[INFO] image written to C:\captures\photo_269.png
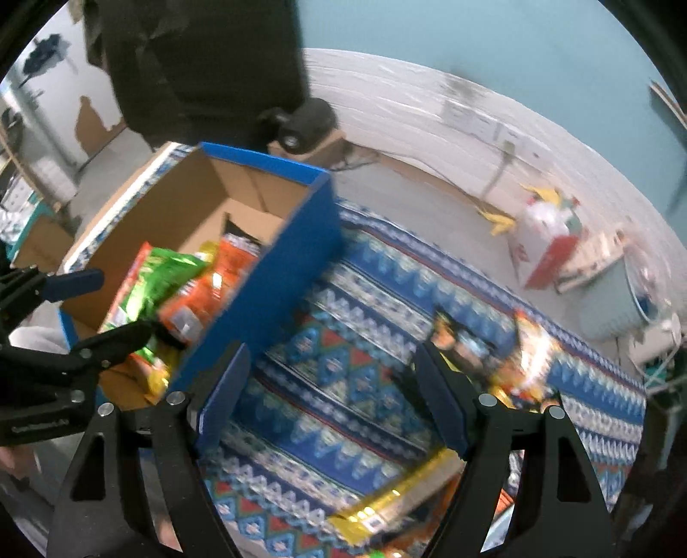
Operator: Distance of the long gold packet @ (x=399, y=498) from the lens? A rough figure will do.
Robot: 0.18m.
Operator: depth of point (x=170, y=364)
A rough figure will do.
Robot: 0.24m.
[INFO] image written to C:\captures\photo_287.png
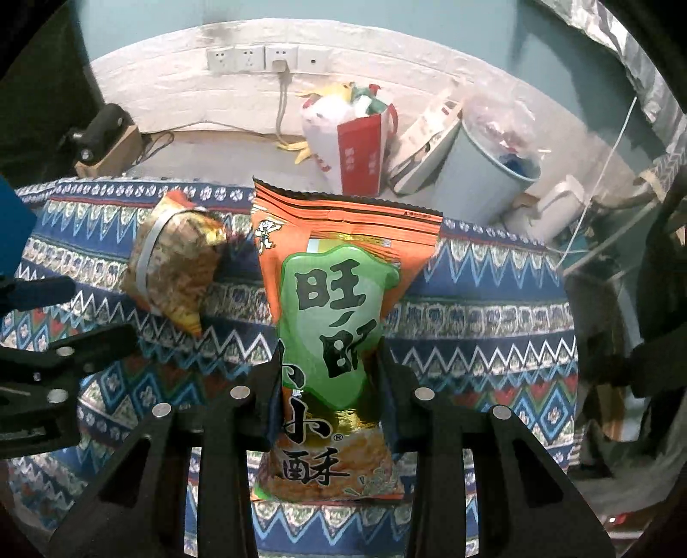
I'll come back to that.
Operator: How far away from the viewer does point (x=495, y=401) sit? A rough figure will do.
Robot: 0.16m.
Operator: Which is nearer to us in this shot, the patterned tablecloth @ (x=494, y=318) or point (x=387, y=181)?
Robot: The patterned tablecloth @ (x=494, y=318).
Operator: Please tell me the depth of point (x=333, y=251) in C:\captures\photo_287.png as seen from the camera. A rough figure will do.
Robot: 0.10m.
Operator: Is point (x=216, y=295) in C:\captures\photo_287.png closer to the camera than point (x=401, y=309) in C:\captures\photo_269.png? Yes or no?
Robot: Yes.
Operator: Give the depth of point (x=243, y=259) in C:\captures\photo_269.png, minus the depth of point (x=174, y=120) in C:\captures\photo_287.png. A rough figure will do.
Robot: -0.43m.
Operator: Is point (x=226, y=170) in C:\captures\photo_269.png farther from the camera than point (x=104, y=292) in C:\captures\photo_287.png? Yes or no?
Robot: Yes.
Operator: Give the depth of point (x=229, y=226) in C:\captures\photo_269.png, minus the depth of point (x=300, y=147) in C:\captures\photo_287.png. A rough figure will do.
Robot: -0.48m.
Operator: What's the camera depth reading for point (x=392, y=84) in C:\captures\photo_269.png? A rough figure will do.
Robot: 0.63m.
